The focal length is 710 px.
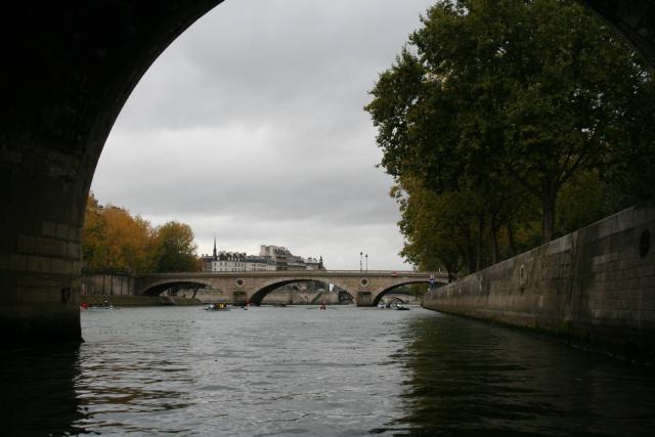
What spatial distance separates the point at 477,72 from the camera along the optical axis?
28.5 metres

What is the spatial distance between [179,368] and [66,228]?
5378 mm

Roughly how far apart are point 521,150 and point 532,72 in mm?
3453

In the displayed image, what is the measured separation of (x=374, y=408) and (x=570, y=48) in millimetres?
22778

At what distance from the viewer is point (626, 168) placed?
94.3 ft

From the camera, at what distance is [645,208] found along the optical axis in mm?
13047

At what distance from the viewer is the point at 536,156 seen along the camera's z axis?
27.4m

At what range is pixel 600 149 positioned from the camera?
1185 inches

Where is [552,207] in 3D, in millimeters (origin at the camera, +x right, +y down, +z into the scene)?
(9934, -498, 31406)

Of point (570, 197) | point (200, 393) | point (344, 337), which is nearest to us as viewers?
point (200, 393)

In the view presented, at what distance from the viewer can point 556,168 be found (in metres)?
29.8

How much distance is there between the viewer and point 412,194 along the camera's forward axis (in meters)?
56.4

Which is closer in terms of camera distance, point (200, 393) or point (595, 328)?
point (200, 393)

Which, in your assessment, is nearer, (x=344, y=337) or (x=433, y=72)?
(x=344, y=337)

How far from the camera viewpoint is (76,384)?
10.0m

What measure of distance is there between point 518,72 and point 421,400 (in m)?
22.2

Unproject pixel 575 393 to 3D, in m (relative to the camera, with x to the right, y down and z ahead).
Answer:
(3.21, 2.26, 9.19)

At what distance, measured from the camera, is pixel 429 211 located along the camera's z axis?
173ft

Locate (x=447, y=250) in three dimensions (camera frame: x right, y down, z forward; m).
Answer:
(10.88, 2.87, 64.25)

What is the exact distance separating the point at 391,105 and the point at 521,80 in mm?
5318

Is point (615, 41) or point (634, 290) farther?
point (615, 41)

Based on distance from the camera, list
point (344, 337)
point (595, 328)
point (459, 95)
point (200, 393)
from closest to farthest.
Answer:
point (200, 393) → point (595, 328) → point (344, 337) → point (459, 95)

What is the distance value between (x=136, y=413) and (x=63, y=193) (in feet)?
31.3
